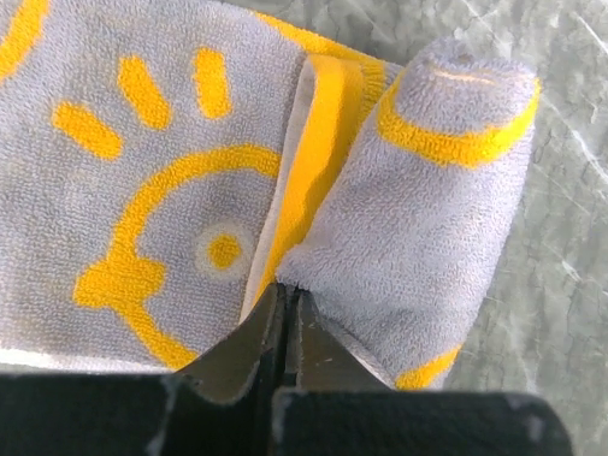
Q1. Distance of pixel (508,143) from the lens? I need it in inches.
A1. 4.8 inches.

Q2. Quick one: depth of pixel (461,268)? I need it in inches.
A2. 5.3 inches.

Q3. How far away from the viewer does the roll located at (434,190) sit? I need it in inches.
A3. 5.0 inches.

